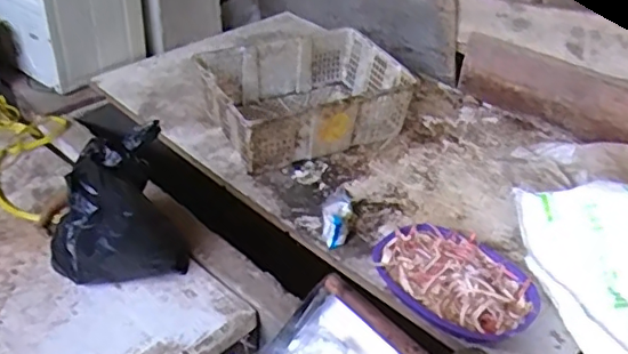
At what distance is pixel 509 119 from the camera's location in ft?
5.898

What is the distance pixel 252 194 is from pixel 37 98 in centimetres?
77.1

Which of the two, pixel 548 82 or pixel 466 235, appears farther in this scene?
pixel 548 82

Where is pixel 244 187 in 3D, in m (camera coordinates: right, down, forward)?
(-0.157, 0.025, 1.472)

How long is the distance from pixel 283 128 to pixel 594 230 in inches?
27.06

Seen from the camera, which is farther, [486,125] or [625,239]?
[486,125]

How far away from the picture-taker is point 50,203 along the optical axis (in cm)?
144.3

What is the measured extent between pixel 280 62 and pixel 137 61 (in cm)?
45.7

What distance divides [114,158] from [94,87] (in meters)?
0.649

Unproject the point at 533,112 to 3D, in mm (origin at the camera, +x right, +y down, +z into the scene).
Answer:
(611, -179, 1798)

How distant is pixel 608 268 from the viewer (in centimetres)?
117.0

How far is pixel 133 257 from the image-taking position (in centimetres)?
118.9

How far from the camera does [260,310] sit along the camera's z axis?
4.084 feet

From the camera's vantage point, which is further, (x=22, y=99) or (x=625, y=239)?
(x=22, y=99)

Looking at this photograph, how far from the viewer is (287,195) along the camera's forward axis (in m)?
1.472

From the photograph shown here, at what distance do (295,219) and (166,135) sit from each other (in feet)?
1.356

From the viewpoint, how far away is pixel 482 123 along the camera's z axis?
1759 millimetres

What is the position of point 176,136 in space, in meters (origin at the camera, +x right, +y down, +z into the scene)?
(-0.342, -0.101, 1.607)

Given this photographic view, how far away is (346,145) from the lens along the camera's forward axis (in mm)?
1609

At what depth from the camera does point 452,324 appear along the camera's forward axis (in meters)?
1.106

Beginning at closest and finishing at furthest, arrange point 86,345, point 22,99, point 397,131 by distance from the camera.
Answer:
point 86,345, point 397,131, point 22,99

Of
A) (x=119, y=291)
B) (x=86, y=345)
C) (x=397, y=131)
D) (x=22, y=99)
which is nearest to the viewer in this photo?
(x=86, y=345)

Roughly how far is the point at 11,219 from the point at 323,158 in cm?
71.1
